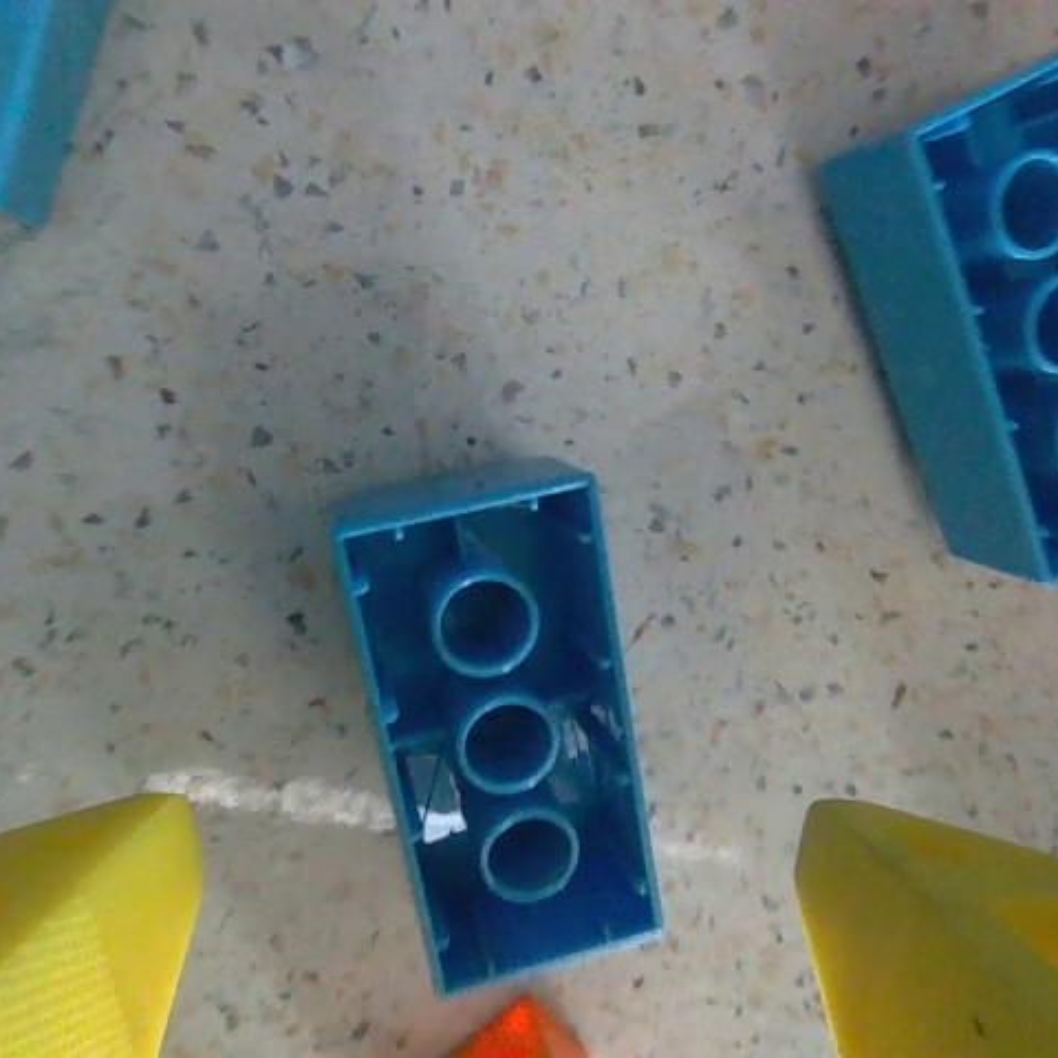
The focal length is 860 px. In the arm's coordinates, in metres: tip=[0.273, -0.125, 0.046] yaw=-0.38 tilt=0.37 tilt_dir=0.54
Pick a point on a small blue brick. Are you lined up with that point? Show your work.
Small blue brick: at (477, 589)
Spot straight below the gripper: (470, 783)
Gap right in the image ≈ 0.003 m
Gap up in the image ≈ 0.023 m
Image right, in the arm's axes = (cos(yaw), sin(yaw)) = (cos(-0.38), sin(-0.38)) = (0.929, -0.371)
Image up, in the arm's axes = (-sin(yaw), cos(yaw)) = (0.371, 0.929)
Move = gap right * image right + gap up * image up = 0.003 * (0.929, -0.371) + 0.023 * (0.371, 0.929) = (0.011, 0.020) m
New position = tip + move = (0.273, -0.125) + (0.011, 0.020) = (0.284, -0.105) m
Distance to move = sqrt(0.011^2 + 0.020^2) = 0.023 m
Lined up (within 0.02 m)? 0.023 >= 0.02, so no
